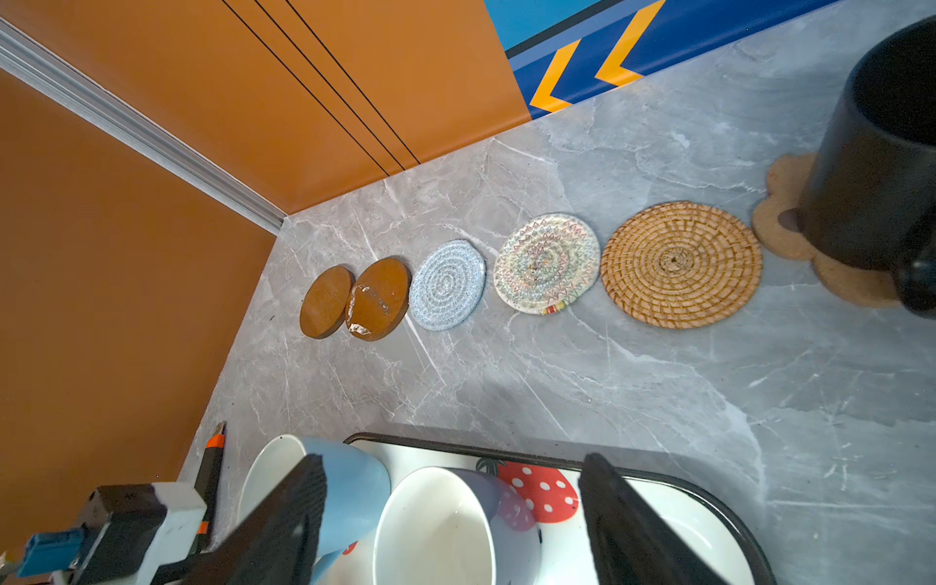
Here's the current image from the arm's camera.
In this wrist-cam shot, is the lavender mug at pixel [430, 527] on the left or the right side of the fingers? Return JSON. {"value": "left"}
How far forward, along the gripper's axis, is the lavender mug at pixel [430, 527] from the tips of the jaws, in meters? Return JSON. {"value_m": 0.080}
